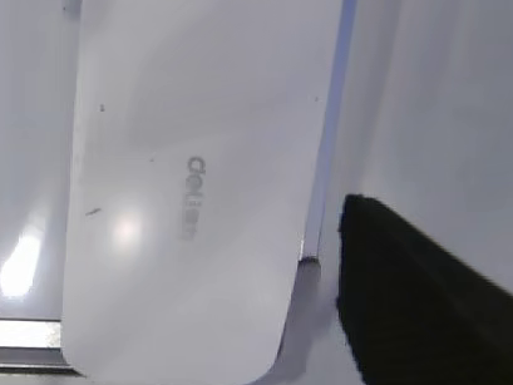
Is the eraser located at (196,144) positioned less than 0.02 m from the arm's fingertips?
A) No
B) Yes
A)
